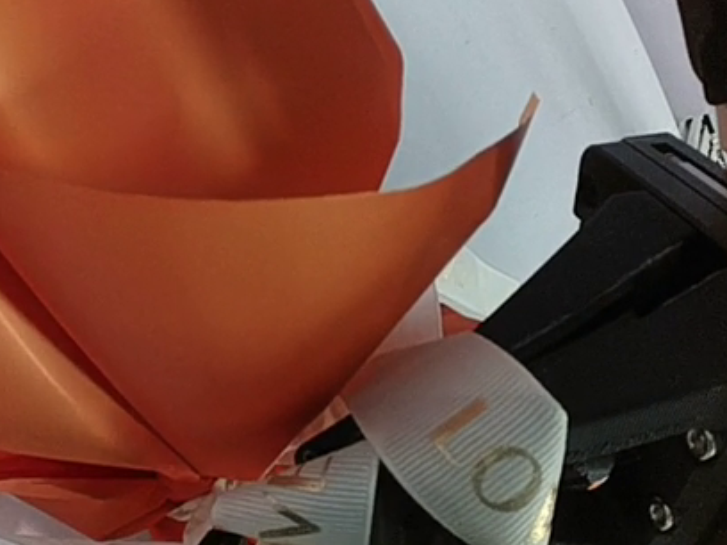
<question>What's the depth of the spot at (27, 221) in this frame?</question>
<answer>about 65 mm</answer>
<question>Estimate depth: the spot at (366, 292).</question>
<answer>about 86 mm</answer>
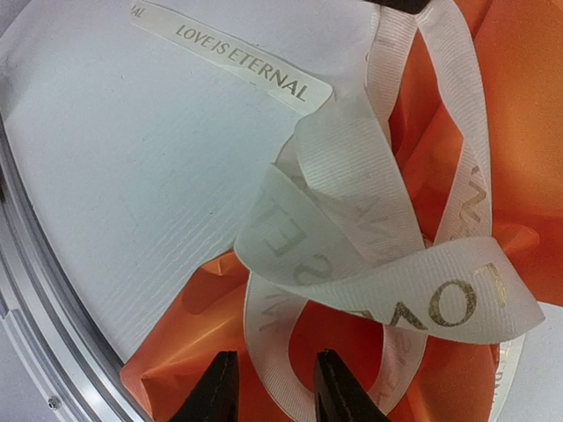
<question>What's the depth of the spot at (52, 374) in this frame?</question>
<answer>about 169 mm</answer>
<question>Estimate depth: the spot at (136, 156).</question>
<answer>about 185 mm</answer>
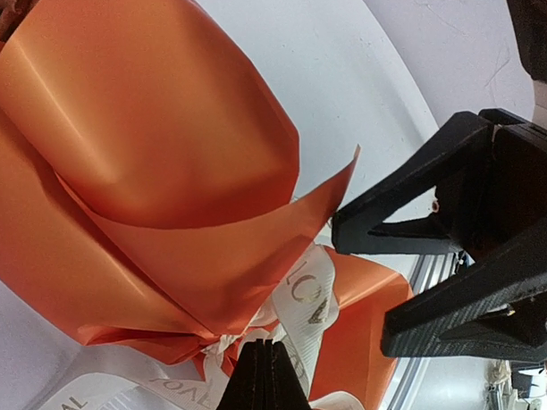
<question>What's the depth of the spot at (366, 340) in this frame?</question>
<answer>about 180 mm</answer>
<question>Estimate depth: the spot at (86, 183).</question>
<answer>about 67 mm</answer>
